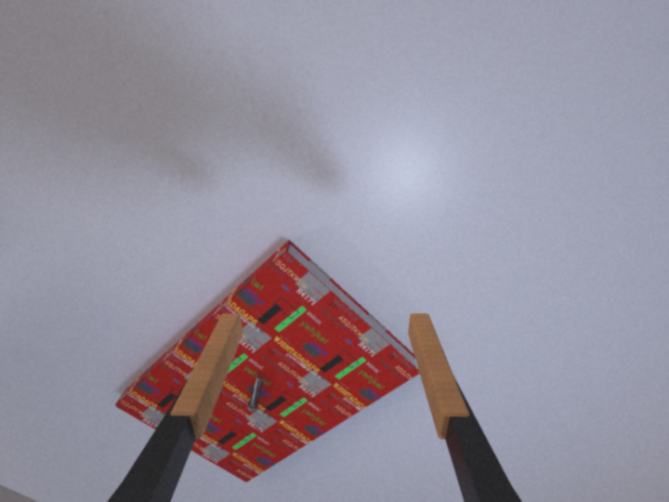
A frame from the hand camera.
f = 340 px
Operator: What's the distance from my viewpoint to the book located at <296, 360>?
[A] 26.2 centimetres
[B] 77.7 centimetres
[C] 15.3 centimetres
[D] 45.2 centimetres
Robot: A
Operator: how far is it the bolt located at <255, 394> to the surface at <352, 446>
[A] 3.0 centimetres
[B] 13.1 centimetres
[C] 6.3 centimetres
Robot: B
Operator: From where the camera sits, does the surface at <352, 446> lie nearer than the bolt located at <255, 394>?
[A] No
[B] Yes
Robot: A
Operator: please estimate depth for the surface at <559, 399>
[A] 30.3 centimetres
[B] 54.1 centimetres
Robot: A
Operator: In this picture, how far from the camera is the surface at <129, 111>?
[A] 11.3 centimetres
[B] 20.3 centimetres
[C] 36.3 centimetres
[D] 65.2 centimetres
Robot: B
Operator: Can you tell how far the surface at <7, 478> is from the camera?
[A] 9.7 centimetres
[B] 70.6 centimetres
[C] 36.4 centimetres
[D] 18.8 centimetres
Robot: C
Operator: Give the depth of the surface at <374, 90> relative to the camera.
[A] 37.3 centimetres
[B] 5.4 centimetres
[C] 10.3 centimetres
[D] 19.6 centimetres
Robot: D
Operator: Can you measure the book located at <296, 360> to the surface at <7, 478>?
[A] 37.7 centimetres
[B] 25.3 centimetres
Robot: A
